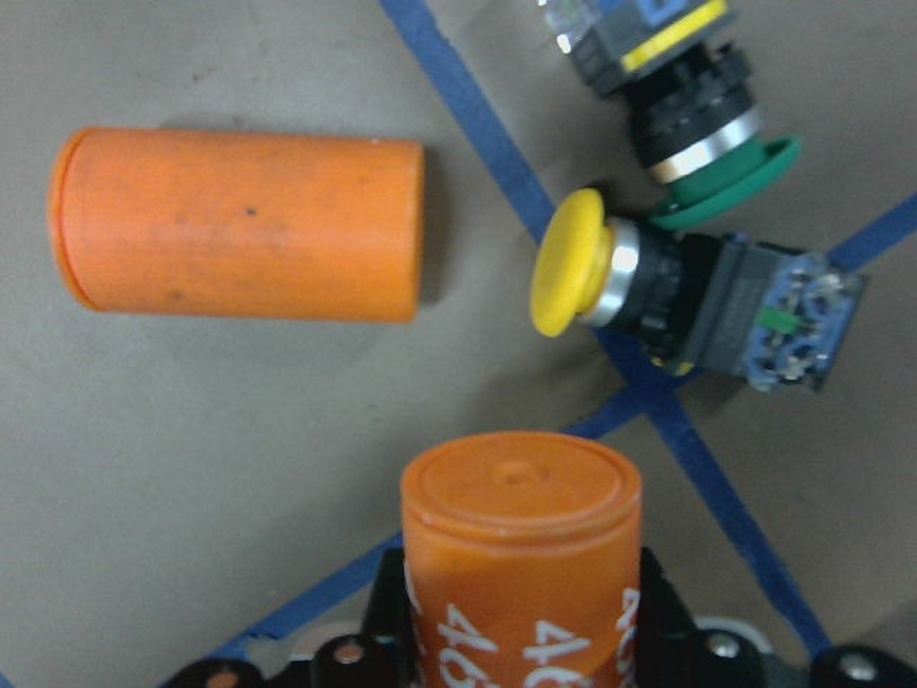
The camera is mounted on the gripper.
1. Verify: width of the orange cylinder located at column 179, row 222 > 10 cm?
No.
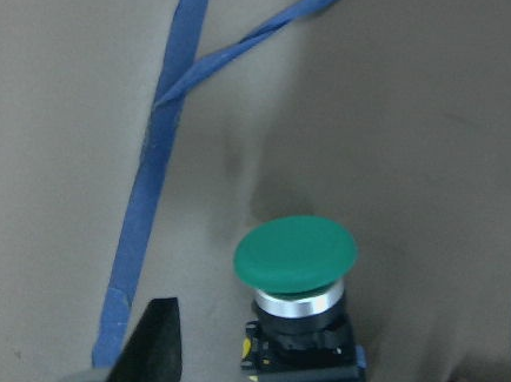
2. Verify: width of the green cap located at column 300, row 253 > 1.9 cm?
Yes.
